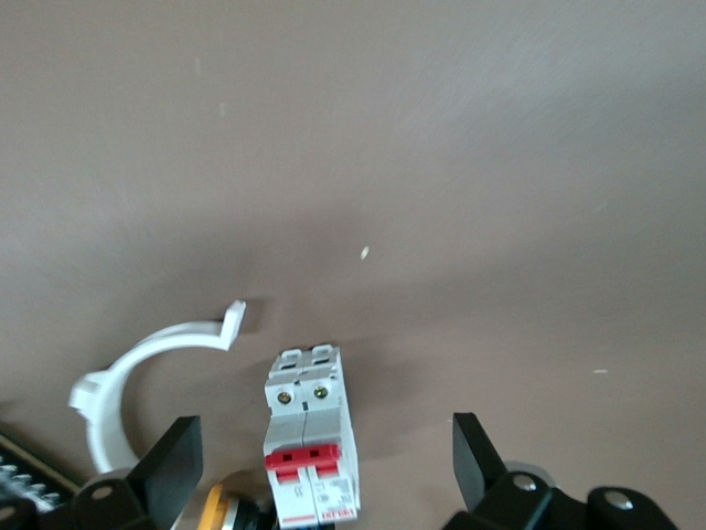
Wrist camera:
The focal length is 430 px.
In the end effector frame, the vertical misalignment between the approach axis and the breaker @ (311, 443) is 2.0 centimetres down.
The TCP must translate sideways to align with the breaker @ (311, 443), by 0.8 centimetres left.
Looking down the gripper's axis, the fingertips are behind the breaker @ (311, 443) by 2.0 centimetres.
